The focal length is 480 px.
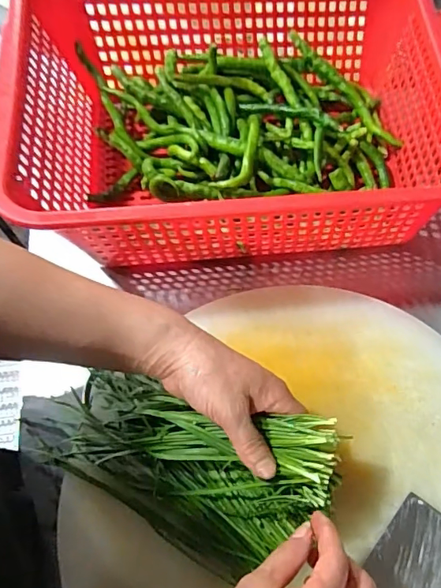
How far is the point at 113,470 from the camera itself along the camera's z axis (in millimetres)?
382

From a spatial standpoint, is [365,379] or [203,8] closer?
[365,379]

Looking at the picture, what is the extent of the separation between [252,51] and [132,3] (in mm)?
125

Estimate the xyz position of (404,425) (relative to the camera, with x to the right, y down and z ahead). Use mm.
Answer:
(156, 112, 370)

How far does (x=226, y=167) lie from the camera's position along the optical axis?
501mm

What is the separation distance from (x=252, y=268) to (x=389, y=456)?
0.227m

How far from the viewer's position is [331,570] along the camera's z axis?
241 mm

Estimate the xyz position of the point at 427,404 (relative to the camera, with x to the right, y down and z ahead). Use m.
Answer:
(0.180, 0.097, 0.376)

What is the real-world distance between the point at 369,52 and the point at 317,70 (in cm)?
6.9

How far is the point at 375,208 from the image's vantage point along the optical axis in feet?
1.323

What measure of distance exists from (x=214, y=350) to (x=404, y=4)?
435 millimetres

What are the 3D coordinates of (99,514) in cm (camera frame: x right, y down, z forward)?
(-9.0, 17.3, 37.0)

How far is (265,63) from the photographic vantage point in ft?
1.786

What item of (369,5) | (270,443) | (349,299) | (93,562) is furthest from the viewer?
(369,5)

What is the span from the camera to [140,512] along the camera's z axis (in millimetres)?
362

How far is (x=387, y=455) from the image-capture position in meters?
0.358

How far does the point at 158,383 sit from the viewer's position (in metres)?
0.405

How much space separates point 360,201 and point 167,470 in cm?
25.8

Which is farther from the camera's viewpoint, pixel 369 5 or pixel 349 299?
pixel 369 5

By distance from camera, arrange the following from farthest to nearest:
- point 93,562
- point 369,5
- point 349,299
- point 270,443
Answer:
point 369,5 → point 349,299 → point 93,562 → point 270,443

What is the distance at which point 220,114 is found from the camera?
543 millimetres

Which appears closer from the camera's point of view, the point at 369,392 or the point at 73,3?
the point at 369,392

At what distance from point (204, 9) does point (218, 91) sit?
0.080m
